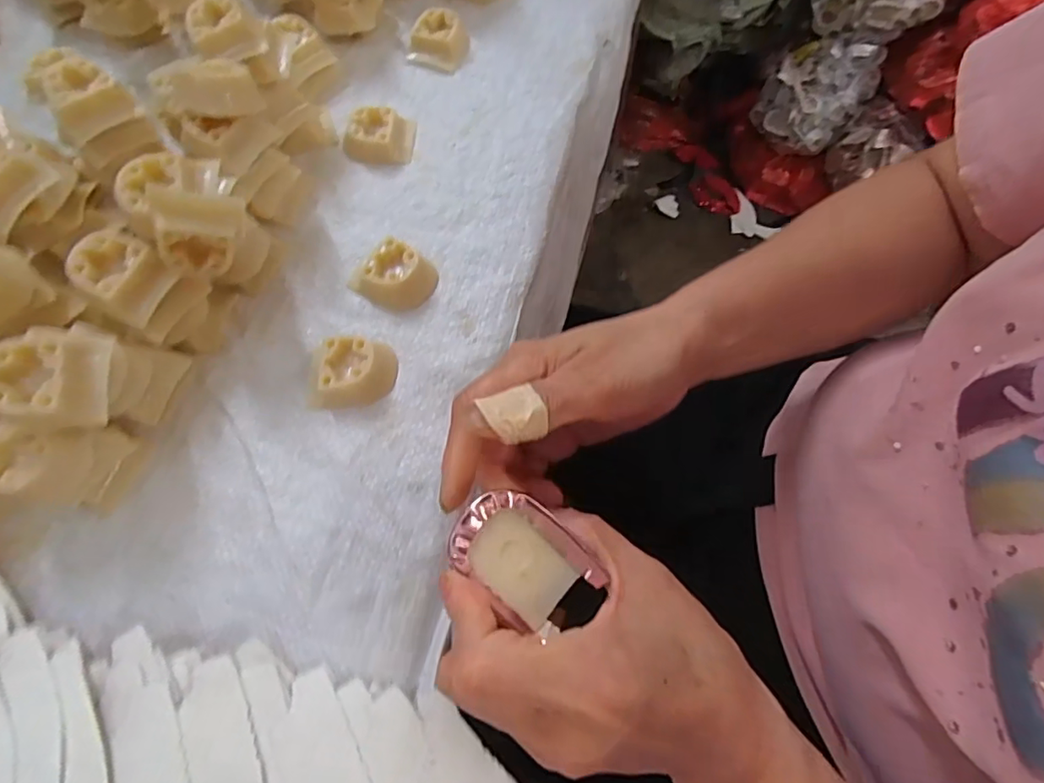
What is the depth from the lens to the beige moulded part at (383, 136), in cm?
35.9
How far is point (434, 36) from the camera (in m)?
0.382
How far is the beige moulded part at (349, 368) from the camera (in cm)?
29.2
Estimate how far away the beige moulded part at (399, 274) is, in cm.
31.5
